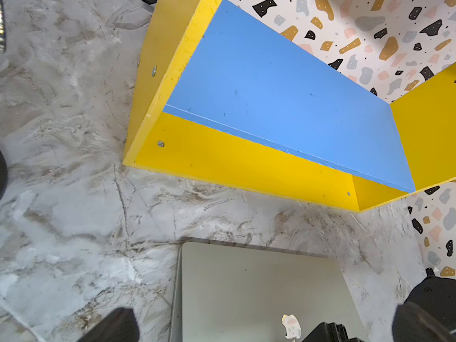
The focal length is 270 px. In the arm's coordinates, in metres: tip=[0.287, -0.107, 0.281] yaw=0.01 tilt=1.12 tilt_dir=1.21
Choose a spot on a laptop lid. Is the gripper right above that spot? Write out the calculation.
Laptop lid: at (241, 311)
Where the gripper would land: (115, 329)
Error right in the image ≈ 0.147 m
Error up in the image ≈ 0.021 m
Image right, in the arm's axes = (cos(yaw), sin(yaw)) = (cos(0.01), sin(0.01)) = (1.000, 0.010)
Image up, in the arm's axes = (-sin(yaw), cos(yaw)) = (-0.010, 1.000)
Move = error right × image right + error up × image up = 0.147 × (1.000, 0.010) + 0.021 × (-0.010, 1.000) = (0.147, 0.022) m
Goal = tip + move = (0.287, -0.107) + (0.147, 0.022) = (0.434, -0.085) m
Length of the move = √(0.147² + 0.022²) = 0.149 m
Lined up (within 0.02 m)? 0.149 ≥ 0.02, so no
